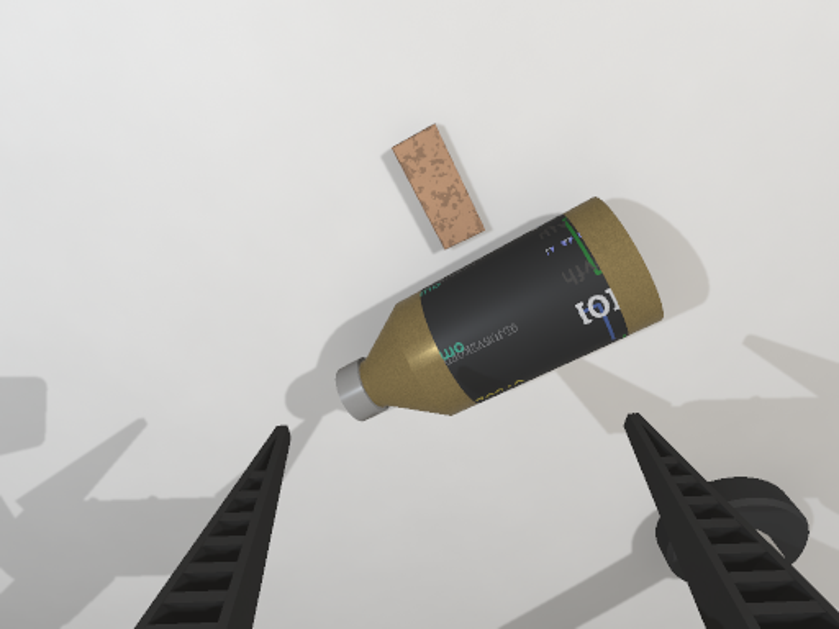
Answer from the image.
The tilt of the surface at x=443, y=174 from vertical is 90 degrees.
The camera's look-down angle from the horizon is 63 degrees.
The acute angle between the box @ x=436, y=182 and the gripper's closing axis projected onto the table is 64 degrees.
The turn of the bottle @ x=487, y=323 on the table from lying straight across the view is 31 degrees.
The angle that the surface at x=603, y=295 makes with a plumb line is 79 degrees.
